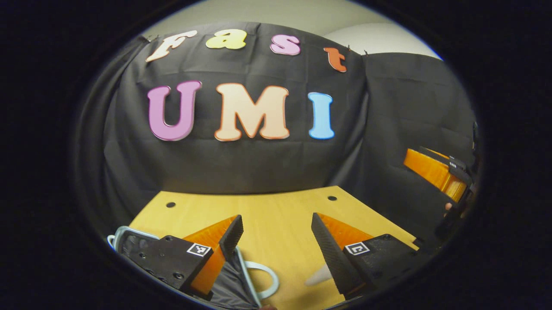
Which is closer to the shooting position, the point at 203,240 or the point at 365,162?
the point at 203,240

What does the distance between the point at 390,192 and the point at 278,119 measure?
3.036 feet

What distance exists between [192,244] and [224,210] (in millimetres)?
528

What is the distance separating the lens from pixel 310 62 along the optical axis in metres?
0.580

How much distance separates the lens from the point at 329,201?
0.638 m

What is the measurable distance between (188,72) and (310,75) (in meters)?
0.629

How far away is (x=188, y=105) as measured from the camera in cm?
46.5

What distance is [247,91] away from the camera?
54.5cm

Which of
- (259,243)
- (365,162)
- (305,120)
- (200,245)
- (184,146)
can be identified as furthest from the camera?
(365,162)

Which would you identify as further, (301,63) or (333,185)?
(333,185)

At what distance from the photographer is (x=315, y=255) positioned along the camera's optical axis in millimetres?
309

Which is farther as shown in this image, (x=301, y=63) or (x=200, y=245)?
(x=301, y=63)

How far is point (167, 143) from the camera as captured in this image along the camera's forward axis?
1.652 ft

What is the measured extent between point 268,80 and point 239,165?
19.07 inches

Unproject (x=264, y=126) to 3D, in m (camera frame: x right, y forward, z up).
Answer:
(-0.051, 0.614, 0.165)

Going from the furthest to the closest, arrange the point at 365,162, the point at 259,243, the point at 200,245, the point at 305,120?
the point at 365,162 > the point at 305,120 > the point at 259,243 > the point at 200,245

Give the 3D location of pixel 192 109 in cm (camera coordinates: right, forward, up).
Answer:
(-35.4, 47.6, 23.7)

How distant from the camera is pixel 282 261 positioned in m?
0.291

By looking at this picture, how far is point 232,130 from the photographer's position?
0.575 metres

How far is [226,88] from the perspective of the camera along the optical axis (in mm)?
508

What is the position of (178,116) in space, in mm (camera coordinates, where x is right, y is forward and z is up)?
(-426, 475, 207)

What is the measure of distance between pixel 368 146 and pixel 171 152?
116.2cm

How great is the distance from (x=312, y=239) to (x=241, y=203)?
36.2cm
